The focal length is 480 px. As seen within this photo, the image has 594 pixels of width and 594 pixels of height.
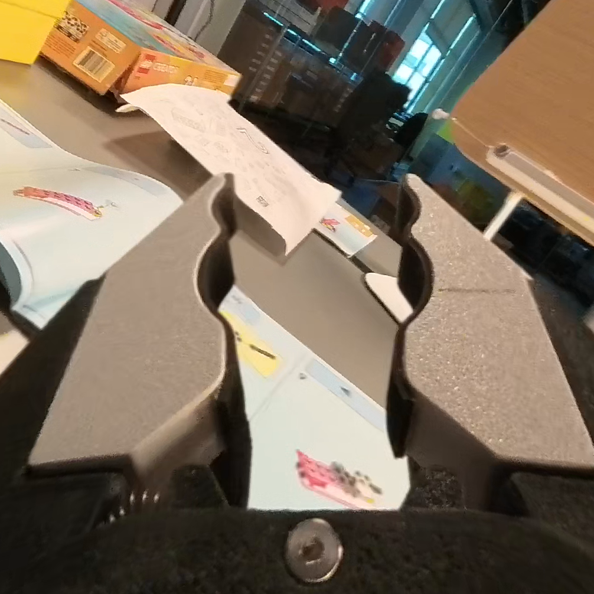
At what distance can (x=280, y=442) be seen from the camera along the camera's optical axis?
23.2 centimetres

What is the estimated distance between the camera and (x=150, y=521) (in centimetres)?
5.9

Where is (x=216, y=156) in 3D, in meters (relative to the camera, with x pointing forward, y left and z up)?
(0.393, 0.067, 0.124)

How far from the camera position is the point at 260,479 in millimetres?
209

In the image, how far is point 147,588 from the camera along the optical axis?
5.4 cm

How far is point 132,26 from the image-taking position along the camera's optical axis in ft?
1.523

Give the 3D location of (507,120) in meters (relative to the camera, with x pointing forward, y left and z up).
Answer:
(0.405, -0.194, 0.166)

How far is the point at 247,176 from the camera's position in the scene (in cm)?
40.2

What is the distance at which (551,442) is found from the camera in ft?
0.220

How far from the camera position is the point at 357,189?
4018 mm

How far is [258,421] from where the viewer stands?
9.18 inches

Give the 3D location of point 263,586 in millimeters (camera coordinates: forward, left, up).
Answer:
(53, 3, -28)
